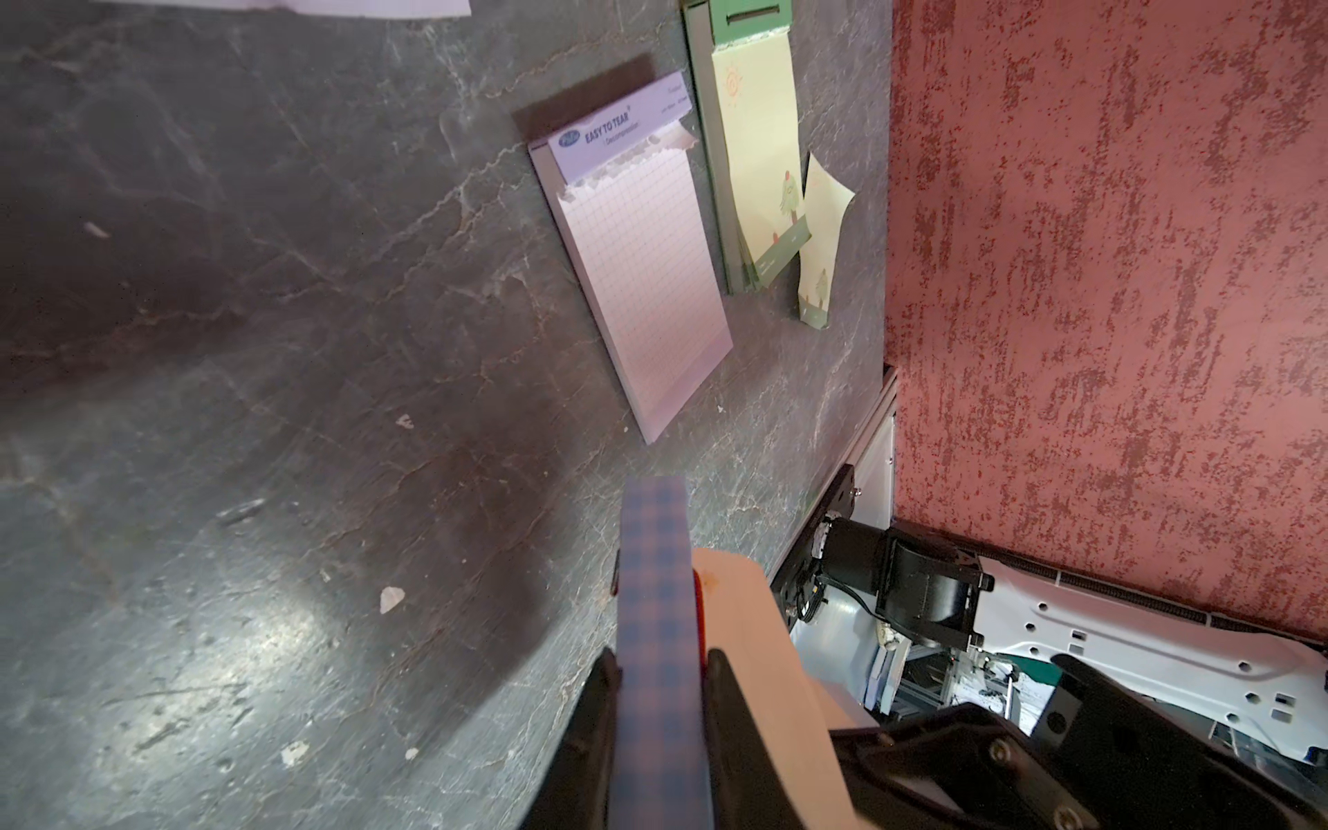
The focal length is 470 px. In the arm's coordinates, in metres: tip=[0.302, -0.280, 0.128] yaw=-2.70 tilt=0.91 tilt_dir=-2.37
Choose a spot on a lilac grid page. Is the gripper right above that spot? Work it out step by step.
Lilac grid page: at (638, 232)
Going straight down, the gripper lands at: (408, 518)
Error right in the image ≈ 0.114 m
Error up in the image ≈ 0.102 m
Image right, in the arm's axes = (cos(yaw), sin(yaw)) = (cos(-2.70), sin(-2.70)) = (-0.904, -0.427)
Image up, in the arm's axes = (-sin(yaw), cos(yaw)) = (0.427, -0.904)
Move = error right × image right + error up × image up = 0.114 × (-0.904, -0.427) + 0.102 × (0.427, -0.904) = (-0.060, -0.141) m
Goal = tip + move = (0.302, -0.280) + (-0.060, -0.141) = (0.242, -0.421) m
Distance to move = √((-0.060)² + (-0.141)²) = 0.153 m
Lined up (within 0.02 m)? 0.153 ≥ 0.02, so no
